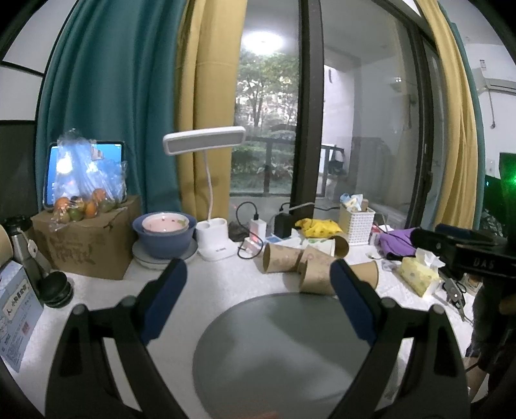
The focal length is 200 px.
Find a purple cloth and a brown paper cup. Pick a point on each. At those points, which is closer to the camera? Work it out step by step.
Purple cloth: at (396, 242), depth ≈ 52.8 cm
Brown paper cup: at (278, 258), depth ≈ 42.7 cm
Comparison: 42.7 < 52.8
Closer to the camera: brown paper cup
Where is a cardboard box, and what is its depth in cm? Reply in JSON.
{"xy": [95, 246], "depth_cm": 29.5}
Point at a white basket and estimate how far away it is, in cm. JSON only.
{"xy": [355, 224], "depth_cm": 57.0}
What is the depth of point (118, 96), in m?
0.38
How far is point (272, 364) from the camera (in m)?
0.21
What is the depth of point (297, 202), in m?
0.70
